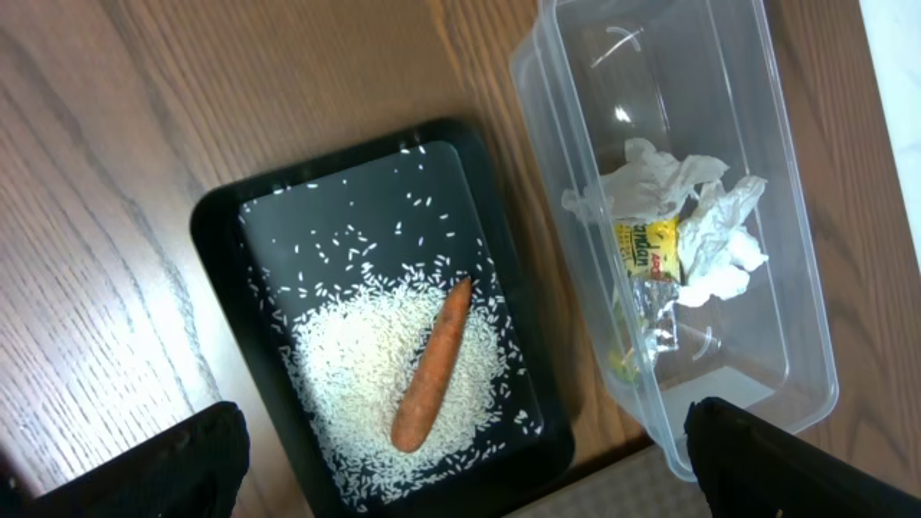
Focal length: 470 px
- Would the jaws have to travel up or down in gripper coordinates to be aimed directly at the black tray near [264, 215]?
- Down
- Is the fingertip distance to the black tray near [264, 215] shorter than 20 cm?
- No
